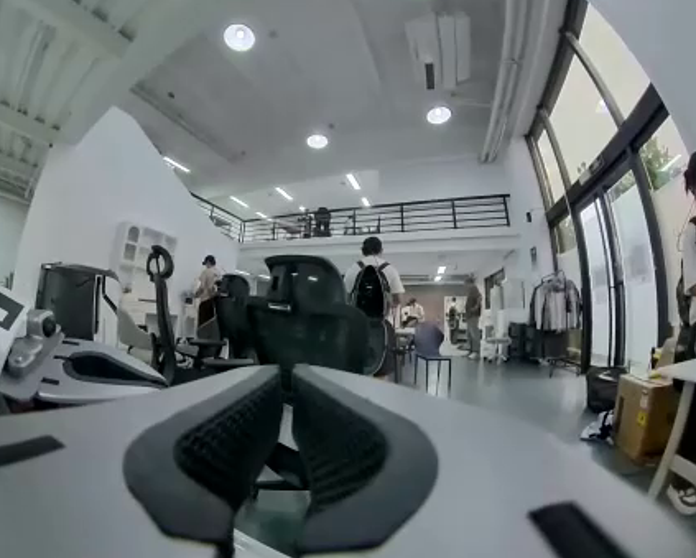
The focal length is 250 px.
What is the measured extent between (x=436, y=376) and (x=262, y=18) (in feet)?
20.602

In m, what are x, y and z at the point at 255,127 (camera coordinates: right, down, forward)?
(-2.311, -4.044, 5.567)

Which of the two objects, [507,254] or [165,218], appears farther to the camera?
[507,254]

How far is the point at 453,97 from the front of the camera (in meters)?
4.521

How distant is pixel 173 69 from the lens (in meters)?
3.274

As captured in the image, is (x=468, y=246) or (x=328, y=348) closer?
(x=328, y=348)

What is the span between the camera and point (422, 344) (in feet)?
10.499

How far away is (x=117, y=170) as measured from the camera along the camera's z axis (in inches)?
90.16

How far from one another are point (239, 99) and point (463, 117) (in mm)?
5304

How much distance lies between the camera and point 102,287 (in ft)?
5.317

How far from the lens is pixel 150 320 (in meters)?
2.867

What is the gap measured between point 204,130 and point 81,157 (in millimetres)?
4781

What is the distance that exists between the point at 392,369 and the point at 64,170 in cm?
391.8

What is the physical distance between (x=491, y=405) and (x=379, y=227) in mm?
4785

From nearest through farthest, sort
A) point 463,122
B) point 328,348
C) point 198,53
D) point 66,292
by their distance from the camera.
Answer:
point 328,348 → point 66,292 → point 198,53 → point 463,122

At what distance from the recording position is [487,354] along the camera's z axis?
510.1 centimetres

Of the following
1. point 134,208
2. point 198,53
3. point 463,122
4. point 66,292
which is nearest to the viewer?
point 66,292

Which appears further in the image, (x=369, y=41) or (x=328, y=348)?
(x=369, y=41)

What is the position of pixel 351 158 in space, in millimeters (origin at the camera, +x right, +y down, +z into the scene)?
(190, -3234, 6369)

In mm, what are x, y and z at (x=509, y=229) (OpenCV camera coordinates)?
(3623, -989, 5271)

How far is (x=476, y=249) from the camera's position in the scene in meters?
5.571

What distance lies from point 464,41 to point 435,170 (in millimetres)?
3223

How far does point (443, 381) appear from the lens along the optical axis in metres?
3.310
